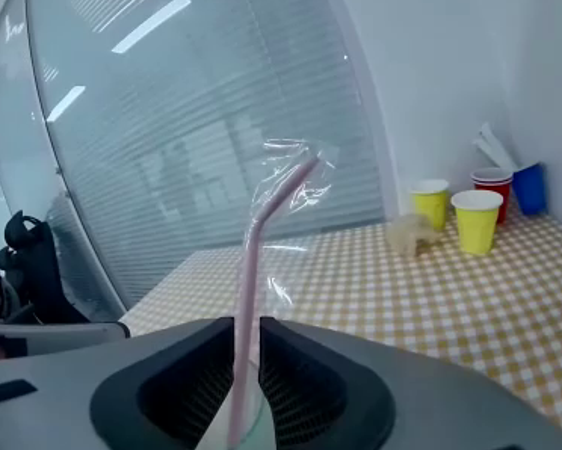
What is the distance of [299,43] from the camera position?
0.394 meters

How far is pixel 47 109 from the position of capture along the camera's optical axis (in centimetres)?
56.5

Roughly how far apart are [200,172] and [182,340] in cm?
54.6

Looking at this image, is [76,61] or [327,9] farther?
[76,61]

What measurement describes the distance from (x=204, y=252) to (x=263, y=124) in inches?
14.66

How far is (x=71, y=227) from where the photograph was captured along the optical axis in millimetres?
776

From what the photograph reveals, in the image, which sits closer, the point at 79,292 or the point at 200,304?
the point at 200,304

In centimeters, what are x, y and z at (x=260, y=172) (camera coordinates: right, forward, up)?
(-4.7, 53.2, 12.4)

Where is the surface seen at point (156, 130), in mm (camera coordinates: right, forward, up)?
(-336, 532, 259)

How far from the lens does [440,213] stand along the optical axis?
38.1 centimetres

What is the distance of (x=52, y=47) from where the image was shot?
0.450m

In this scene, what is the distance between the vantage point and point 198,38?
0.414 m

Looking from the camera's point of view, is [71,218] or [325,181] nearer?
[325,181]

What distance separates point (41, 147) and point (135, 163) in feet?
2.042

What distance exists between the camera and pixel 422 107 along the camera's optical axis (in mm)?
382

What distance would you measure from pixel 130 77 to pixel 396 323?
791 millimetres

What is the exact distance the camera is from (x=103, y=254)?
80.9cm
